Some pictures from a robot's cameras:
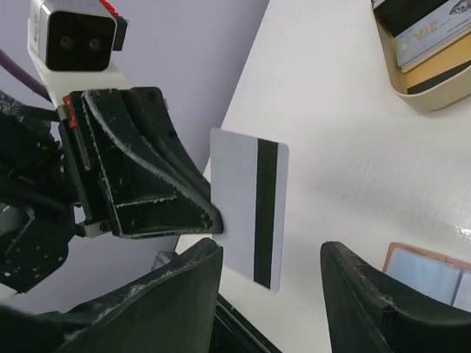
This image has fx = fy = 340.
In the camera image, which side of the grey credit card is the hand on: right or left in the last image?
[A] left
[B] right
A
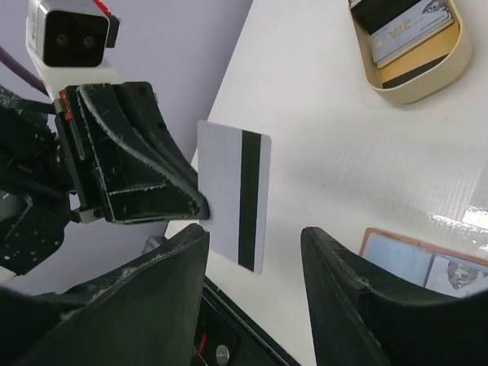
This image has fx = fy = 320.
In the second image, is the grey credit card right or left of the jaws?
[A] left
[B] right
B
